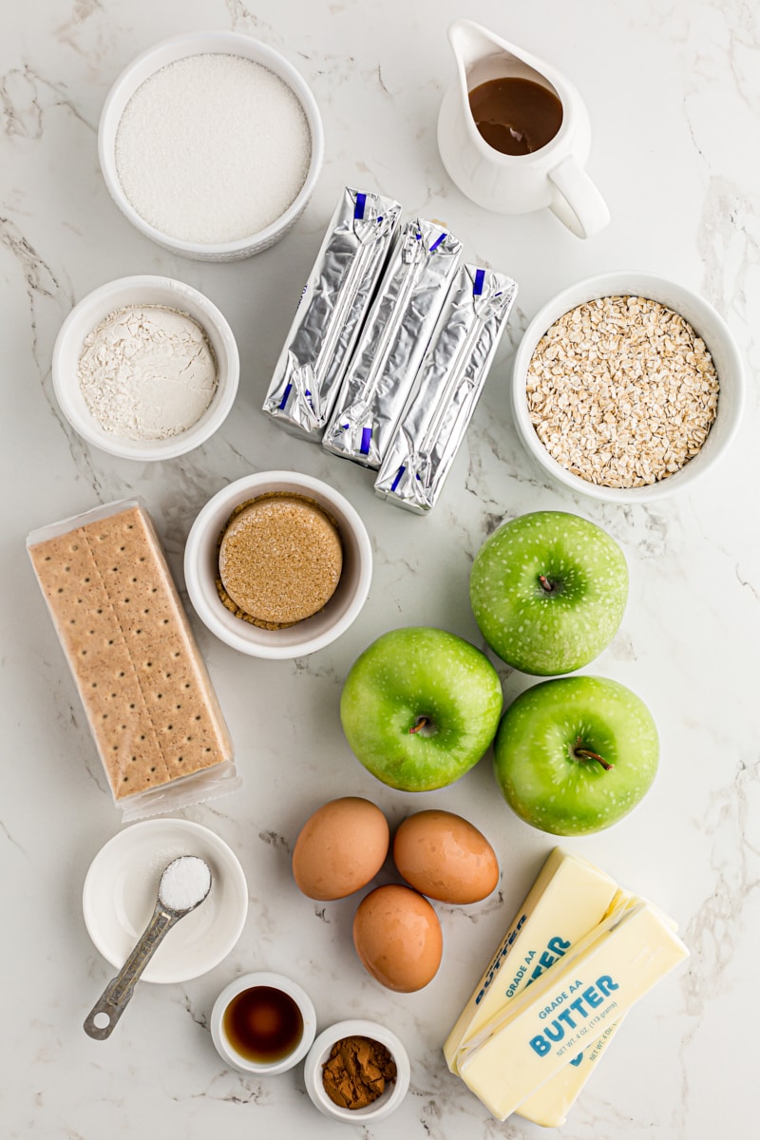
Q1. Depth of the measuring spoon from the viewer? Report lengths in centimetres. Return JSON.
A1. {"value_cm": 49.2}

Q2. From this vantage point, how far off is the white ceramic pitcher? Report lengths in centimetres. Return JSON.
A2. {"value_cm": 47.1}

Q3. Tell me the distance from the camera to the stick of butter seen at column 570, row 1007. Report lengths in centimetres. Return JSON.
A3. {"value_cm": 48.9}

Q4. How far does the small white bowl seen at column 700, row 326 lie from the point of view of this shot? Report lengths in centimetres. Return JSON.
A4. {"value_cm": 50.2}

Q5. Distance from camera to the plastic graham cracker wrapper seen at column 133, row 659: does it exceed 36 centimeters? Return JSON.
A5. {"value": true}

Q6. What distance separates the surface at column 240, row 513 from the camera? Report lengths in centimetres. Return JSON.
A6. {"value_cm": 49.7}

